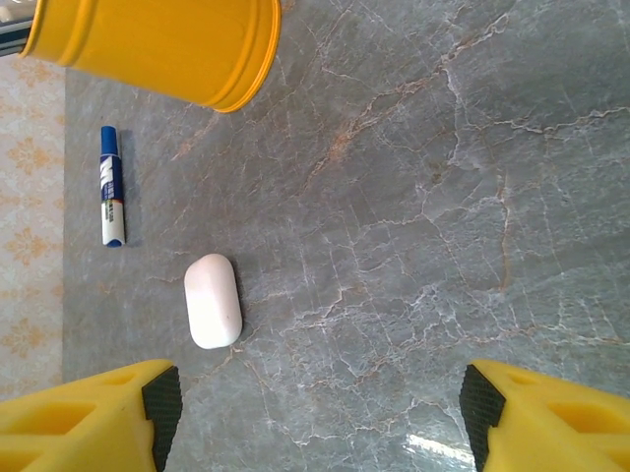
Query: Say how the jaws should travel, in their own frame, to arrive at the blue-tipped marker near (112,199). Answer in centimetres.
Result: 20.9 centimetres left, 6.6 centimetres down and 29.4 centimetres forward
